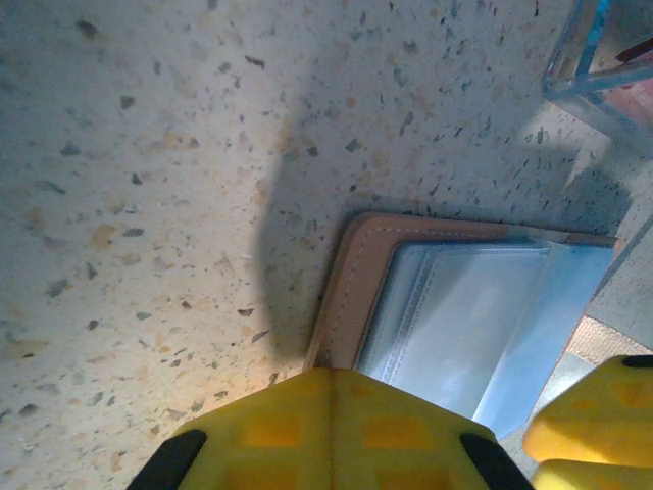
Operator: So how far away from us is pixel column 560, row 74 in this picture, in centimetres? Round it. Say it as you would aloud.
Robot: ten centimetres
Operator: Depth of pixel column 397, row 444 from the viewer, in centimetres? Round it. Say it as you would aloud.
Robot: six centimetres
Operator: When you look at this photo, can you tell me which of the two, pixel column 77, row 167 or pixel column 576, row 446, is positioned farther away from the camera that took it?
Robot: pixel column 576, row 446
Operator: Is it the case that pixel column 589, row 411 lies farther from the camera than pixel column 351, row 271?
Robot: yes
Operator: Can you tell how far pixel column 468, row 334 is from the camera, in centimetres? Round it. Say it as you would aloud.
Robot: twelve centimetres
